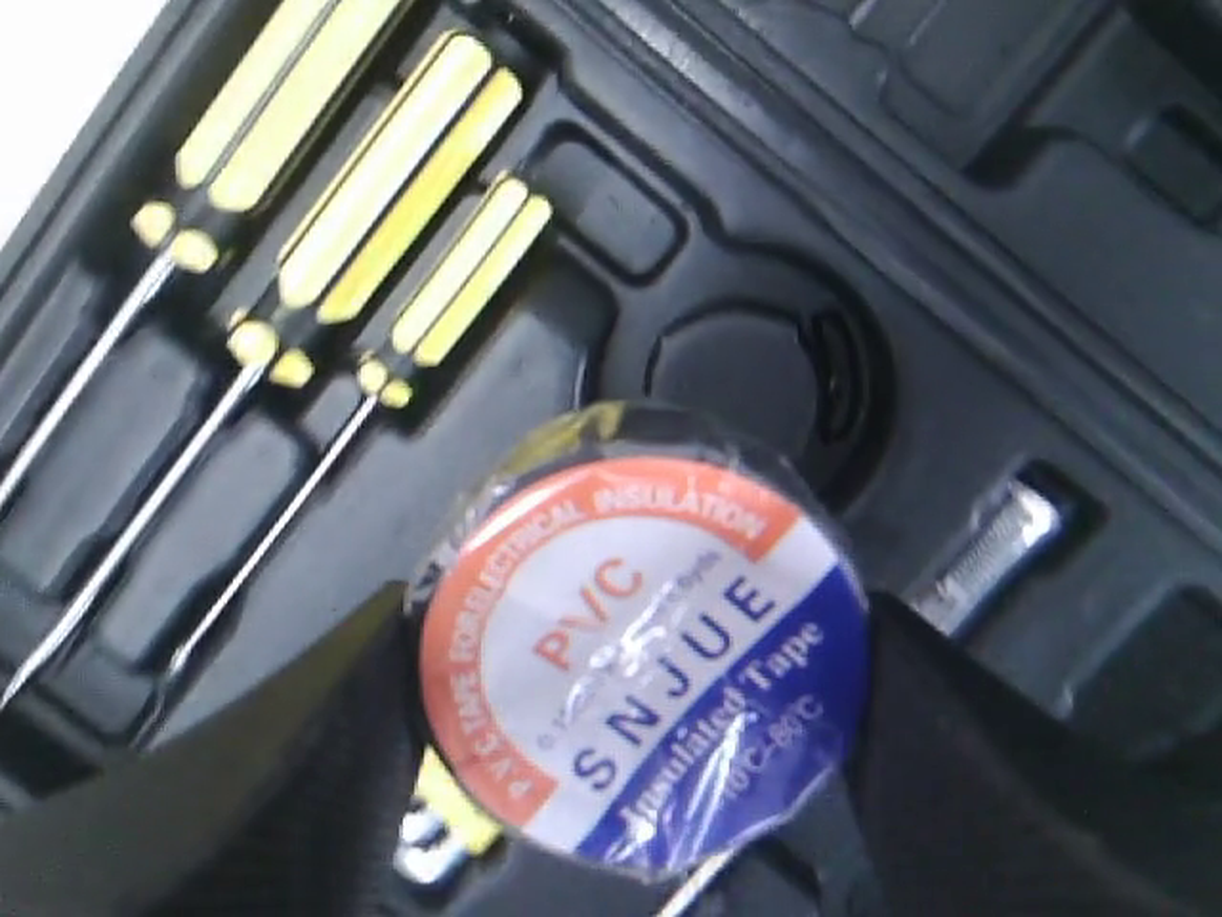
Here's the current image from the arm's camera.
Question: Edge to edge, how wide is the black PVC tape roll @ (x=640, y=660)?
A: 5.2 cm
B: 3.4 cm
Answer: A

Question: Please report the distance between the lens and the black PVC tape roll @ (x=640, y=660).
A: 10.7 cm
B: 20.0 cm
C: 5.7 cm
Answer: A

